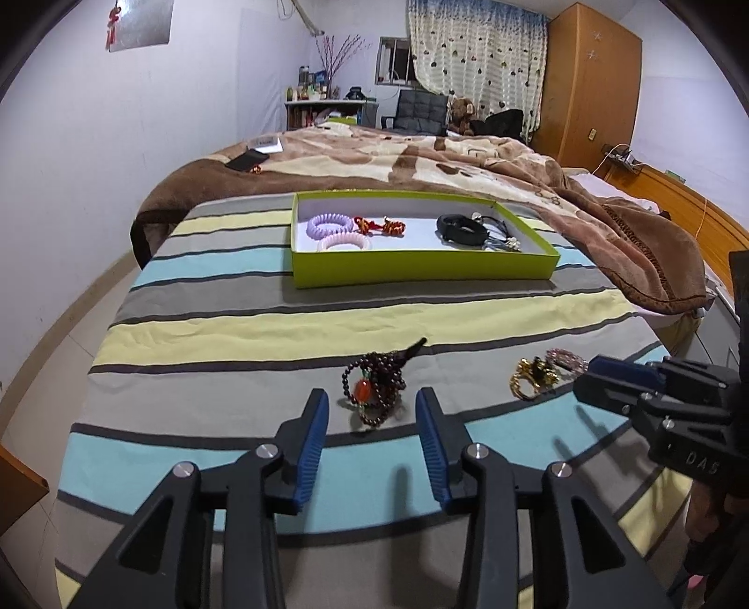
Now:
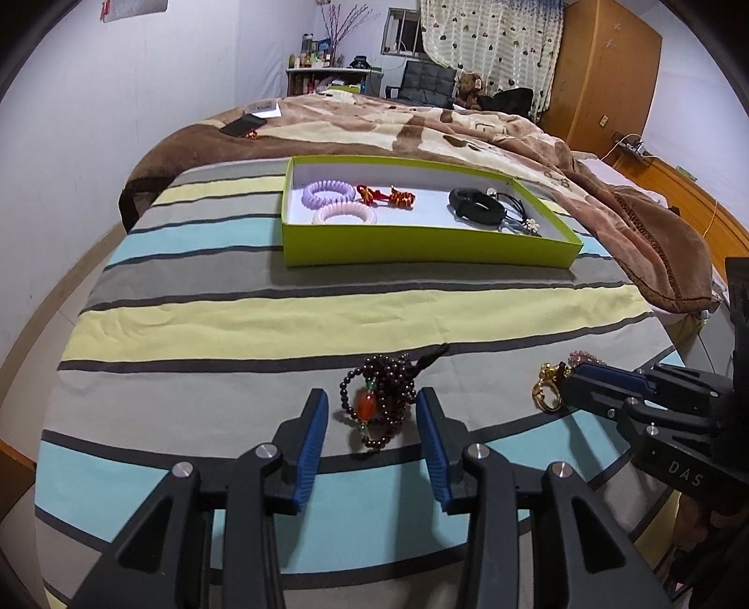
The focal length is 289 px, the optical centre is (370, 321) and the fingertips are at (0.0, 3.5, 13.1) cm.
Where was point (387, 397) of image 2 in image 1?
[380, 385]
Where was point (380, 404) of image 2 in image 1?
[374, 390]
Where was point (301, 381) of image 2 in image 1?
[310, 376]
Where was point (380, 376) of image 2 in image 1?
[373, 367]
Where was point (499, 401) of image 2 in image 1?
[480, 389]
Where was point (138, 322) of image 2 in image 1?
[168, 333]
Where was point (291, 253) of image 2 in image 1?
[300, 277]
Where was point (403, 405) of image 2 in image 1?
[394, 391]
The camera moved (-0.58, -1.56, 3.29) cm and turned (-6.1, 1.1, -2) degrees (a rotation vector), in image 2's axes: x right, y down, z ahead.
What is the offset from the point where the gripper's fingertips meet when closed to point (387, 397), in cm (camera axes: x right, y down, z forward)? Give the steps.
Same point in image 1: (380, 385)
Lens distortion: small
Without the rotation = (380, 385) rotated by (6.1, -1.1, 2) degrees = (373, 354)
Disparity in y = 354 - 397 = -43 px
Pixels from centre = 354 - 321 = 33 px
Depth = (focal length × move down - pixels from centre × move ahead) / disparity = (289 × (-1.56) - 33 × 3.29) / (-43) = (-450.84 - 108.57) / (-43) = -559.41 / (-43) = 13.0 cm
Right of the camera = (x - centre x) × depth / focal length = (387 - 370) × 13.0 / 289 = 0.8 cm
Down from the camera = (y - centre y) × depth / focal length = (397 - 321) × 13.0 / 289 = 3.4 cm
From the fingertips = (right, down, depth) - fingertips = (0.8, 3.4, 13.0) - (0.0, 3.5, 13.1) = (0.8, -0.1, -0.1) cm
Between the fingers? yes
